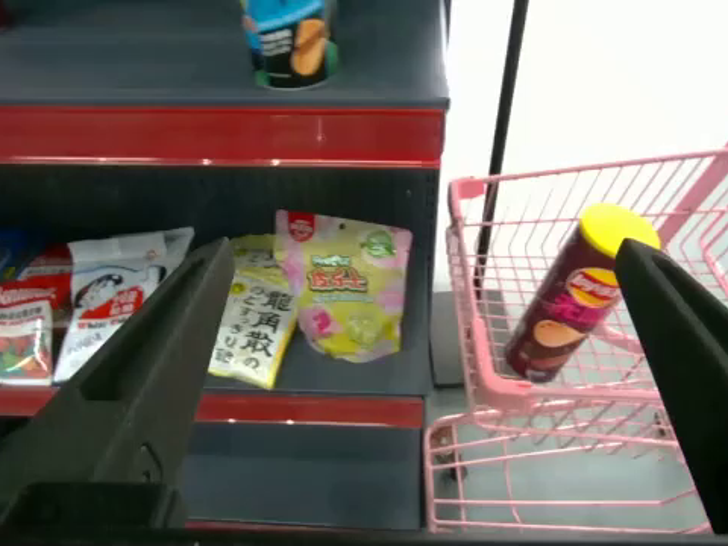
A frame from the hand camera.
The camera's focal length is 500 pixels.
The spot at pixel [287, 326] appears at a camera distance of 71.0 centimetres.
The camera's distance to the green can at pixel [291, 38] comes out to 32.8 centimetres.
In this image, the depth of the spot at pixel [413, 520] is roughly 90.4 centimetres.
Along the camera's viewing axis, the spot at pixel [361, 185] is 76.5 centimetres out.
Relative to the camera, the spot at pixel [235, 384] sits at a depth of 67.3 centimetres.
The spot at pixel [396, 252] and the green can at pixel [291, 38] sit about 29.4 centimetres from each other.
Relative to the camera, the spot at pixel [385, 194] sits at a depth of 77.2 centimetres.
